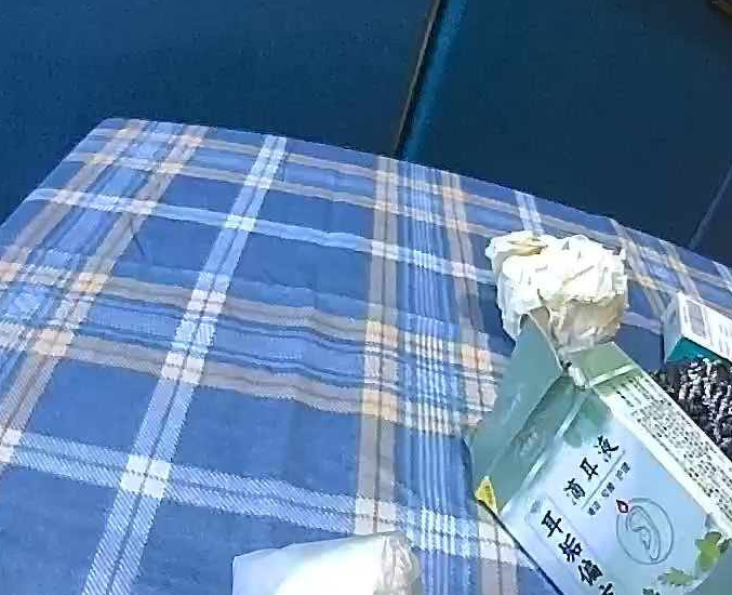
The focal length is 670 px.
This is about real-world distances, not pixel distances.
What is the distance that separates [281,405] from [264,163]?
0.612ft

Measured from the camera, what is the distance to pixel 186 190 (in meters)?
0.318

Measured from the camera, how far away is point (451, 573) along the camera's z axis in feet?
0.556

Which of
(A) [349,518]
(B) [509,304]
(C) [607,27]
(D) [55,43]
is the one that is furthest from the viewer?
(C) [607,27]

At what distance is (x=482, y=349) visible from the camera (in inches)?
10.18

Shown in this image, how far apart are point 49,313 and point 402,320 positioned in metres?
0.134

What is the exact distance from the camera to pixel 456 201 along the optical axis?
37.1cm

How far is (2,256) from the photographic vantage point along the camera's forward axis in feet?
0.813

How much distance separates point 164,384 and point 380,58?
405 mm

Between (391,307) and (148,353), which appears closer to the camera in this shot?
(148,353)

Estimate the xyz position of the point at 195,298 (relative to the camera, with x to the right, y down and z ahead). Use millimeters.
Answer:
(-64, -1, 247)

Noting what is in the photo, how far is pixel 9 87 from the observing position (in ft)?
1.388

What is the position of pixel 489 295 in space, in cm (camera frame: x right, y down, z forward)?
(5.4, -0.2, 29.4)

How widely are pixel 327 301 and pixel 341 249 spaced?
0.141 feet

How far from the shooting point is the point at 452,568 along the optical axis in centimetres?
17.1

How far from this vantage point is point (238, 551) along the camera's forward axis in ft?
0.528

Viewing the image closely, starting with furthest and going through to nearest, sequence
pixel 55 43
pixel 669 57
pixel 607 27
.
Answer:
pixel 669 57 > pixel 607 27 > pixel 55 43

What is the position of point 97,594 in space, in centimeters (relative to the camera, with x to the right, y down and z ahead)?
(-6.6, 6.9, 14.1)

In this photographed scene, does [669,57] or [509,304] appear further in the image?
[669,57]

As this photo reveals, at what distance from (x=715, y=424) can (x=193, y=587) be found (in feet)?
0.629

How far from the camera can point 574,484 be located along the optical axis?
6.57 inches

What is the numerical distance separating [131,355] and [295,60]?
0.360m
